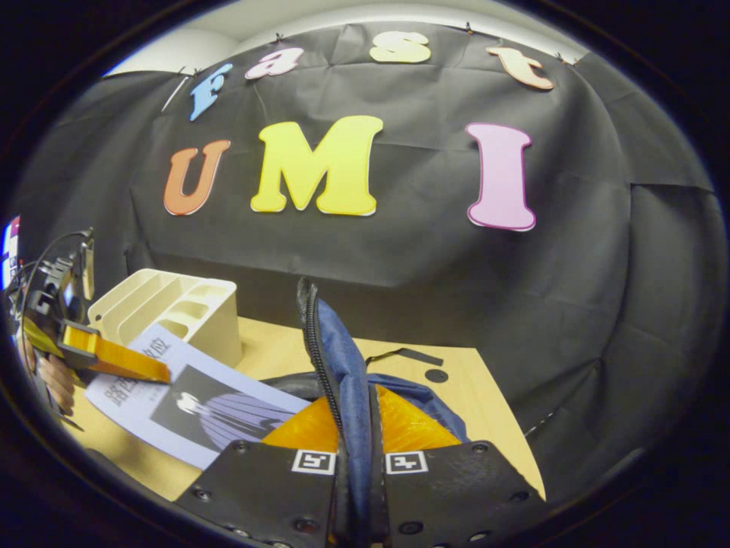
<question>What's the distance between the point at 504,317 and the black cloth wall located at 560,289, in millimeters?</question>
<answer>176</answer>
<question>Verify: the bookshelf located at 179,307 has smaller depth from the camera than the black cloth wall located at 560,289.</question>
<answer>Yes</answer>
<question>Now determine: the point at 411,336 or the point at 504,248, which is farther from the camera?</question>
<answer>point at 411,336</answer>
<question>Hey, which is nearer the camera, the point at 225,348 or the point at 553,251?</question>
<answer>point at 225,348</answer>
